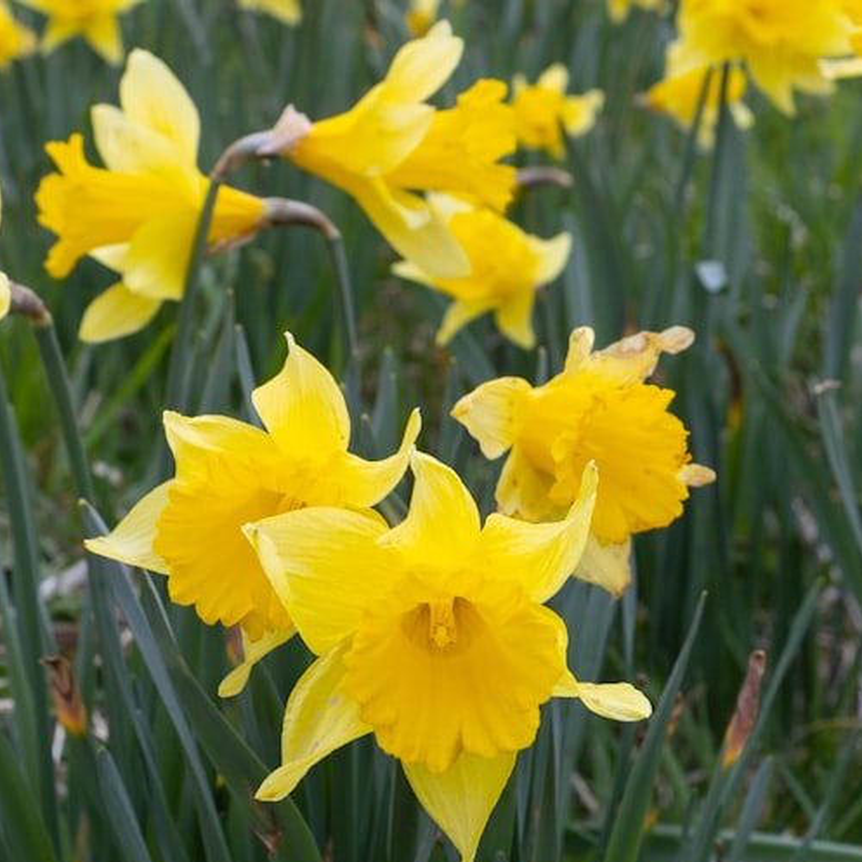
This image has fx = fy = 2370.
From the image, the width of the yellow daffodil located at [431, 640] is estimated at 7cm.
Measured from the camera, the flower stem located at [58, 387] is 62cm away.
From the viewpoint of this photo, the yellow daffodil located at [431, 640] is 50cm away.
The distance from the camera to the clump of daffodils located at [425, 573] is 49cm.
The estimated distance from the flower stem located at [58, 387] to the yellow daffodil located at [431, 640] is 17cm.
